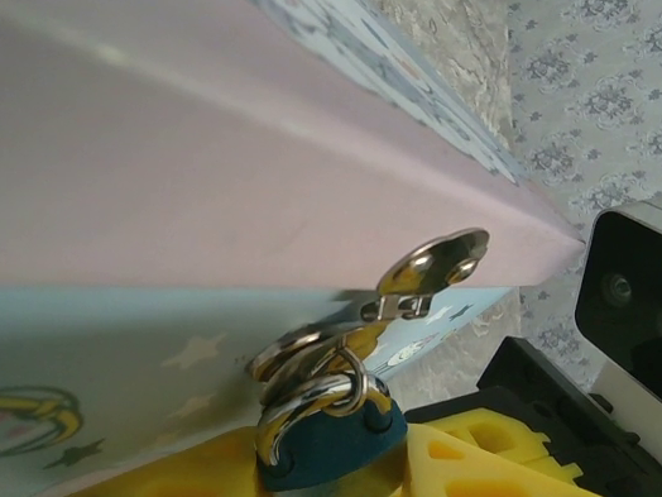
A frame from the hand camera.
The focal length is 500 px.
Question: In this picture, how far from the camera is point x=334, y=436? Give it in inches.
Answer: That's 3.0 in.

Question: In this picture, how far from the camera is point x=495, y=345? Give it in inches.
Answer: That's 20.3 in.

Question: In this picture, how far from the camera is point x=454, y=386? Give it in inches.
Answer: That's 16.2 in.

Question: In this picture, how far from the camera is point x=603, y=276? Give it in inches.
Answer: That's 5.2 in.

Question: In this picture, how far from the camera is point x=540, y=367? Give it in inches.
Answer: That's 6.3 in.

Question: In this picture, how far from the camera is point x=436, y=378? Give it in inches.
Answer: That's 15.0 in.

